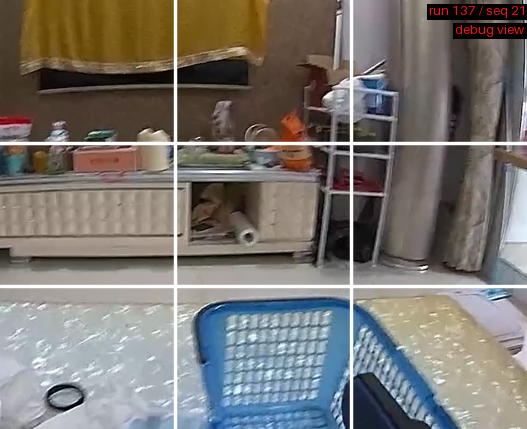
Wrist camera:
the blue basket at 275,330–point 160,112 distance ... 1.7 m.
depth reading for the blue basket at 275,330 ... 0.4 m.
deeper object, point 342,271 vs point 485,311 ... Point 342,271.
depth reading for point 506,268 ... 1.9 m.
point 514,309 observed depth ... 1.7 m.
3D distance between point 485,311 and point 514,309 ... 1.1 m.
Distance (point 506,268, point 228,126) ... 1.6 m.
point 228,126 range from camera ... 1.8 m.
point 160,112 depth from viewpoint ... 1.9 m.
